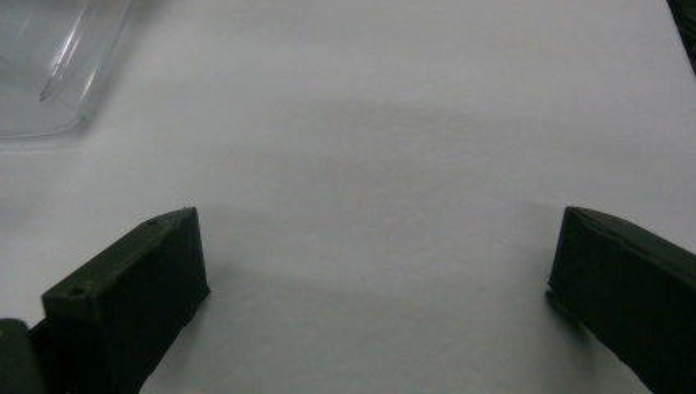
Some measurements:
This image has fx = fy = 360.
Measured from the camera, the drawer at (50, 66) is 0.14 metres away.
Going straight from the drawer at (50, 66) to the surface at (289, 324) covers 0.14 metres.
The picture puts the surface at (488, 293) at a depth of 0.10 metres.
The z-distance from the camera to the surface at (629, 79) is 0.13 metres.
Comparing the surface at (63, 69) and the surface at (251, 335), the more distant object is the surface at (63, 69).
From the camera's viewpoint, the farther of the surface at (302, 360) and the surface at (61, 84) is the surface at (61, 84).
The distance between the lens and the surface at (289, 324) is 0.09 metres.
